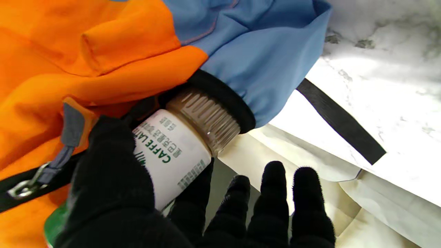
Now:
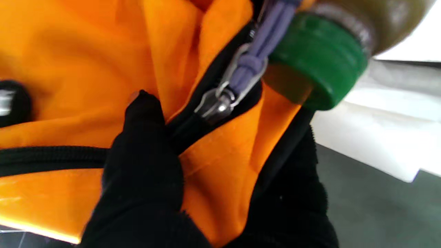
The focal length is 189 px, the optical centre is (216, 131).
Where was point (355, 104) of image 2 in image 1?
[269, 148]
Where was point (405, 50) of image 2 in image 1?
[289, 129]
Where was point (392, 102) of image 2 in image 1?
[291, 153]
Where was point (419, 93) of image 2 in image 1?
[308, 152]
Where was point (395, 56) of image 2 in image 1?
[285, 129]
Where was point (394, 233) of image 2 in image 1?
out of view
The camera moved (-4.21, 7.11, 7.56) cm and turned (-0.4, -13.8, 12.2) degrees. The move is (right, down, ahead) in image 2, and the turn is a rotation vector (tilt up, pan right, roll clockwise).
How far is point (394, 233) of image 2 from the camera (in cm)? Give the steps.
In image 1: out of view, so can't triangulate
Estimated depth ≈ 40.2 cm
